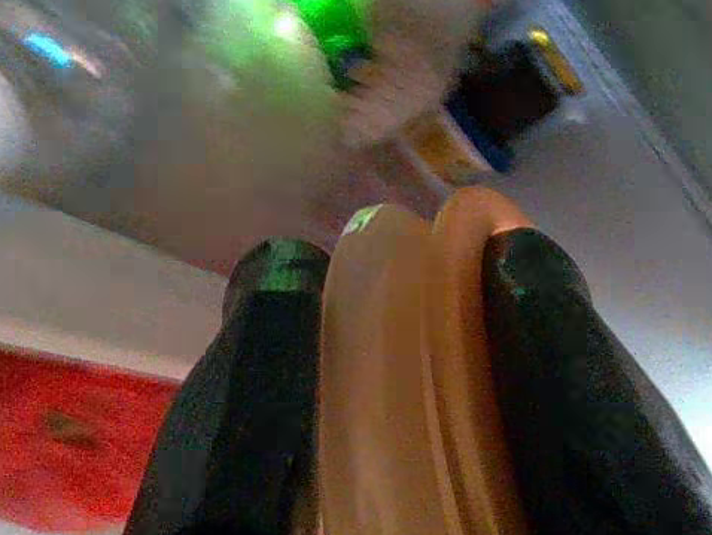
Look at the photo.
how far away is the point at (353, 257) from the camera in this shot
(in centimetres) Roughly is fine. 9
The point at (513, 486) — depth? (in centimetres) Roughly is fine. 7
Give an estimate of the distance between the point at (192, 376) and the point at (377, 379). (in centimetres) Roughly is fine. 2
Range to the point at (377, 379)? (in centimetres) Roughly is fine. 7
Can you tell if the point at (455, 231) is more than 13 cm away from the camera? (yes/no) no
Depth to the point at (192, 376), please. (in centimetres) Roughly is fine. 7
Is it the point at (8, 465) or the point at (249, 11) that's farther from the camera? point at (249, 11)
